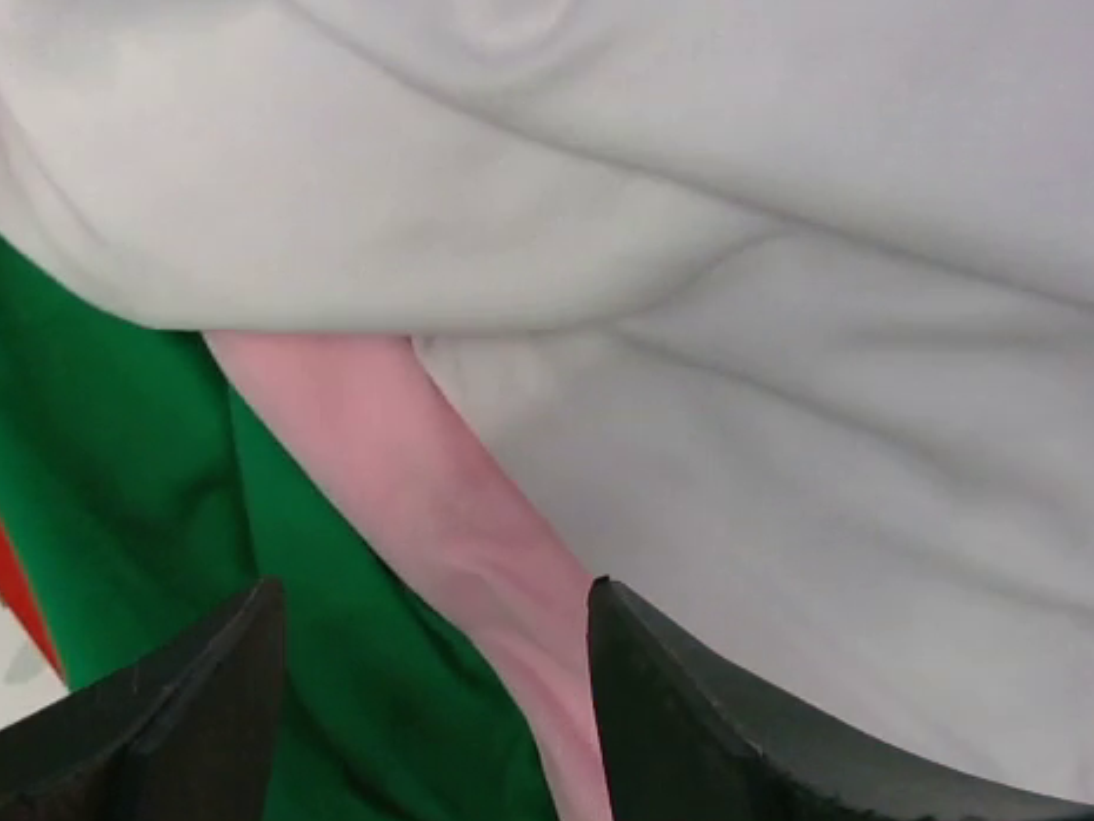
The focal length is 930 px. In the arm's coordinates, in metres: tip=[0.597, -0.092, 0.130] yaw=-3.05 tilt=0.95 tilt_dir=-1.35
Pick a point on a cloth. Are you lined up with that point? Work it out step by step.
Cloth: pixel (144, 497)
Going straight down, the gripper lands at: (481, 590)
Gap right in the picture ~ -0.074 m
Gap up in the picture ~ 0.021 m
Picture right, in the arm's axes = (cos(yaw), sin(yaw)) = (cos(-3.05), sin(-3.05)) = (-0.996, -0.091)
Picture up, in the arm's axes = (-sin(yaw), cos(yaw)) = (0.091, -0.996)
Move = gap right * picture right + gap up * picture up = -0.074 * (-0.996, -0.091) + 0.021 * (0.091, -0.996) = (0.076, -0.014) m
New position = tip + move = (0.597, -0.092) + (0.076, -0.014) = (0.673, -0.106) m
Distance to move = sqrt(0.076**2 + (-0.014)**2) = 0.077 m
Lined up (within 0.02 m)? 0.077 >= 0.02, so no
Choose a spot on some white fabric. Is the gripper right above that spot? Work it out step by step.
White fabric: pixel (824, 179)
Going straight down, the gripper lands at: (481, 590)
Gap right in the picture ~ 0.064 m
Gap up in the picture ~ 0.069 m
Picture right, in the arm's axes = (cos(yaw), sin(yaw)) = (cos(-3.05), sin(-3.05)) = (-0.996, -0.091)
Picture up, in the arm's axes = (-sin(yaw), cos(yaw)) = (0.091, -0.996)
Move = gap right * picture right + gap up * picture up = 0.064 * (-0.996, -0.091) + 0.069 * (0.091, -0.996) = (-0.057, -0.075) m
New position = tip + move = (0.597, -0.092) + (-0.057, -0.075) = (0.540, -0.167) m
Distance to move = sqrt((-0.057)**2 + (-0.075)**2) = 0.094 m
Lined up (within 0.02 m)? 0.094 >= 0.02, so no
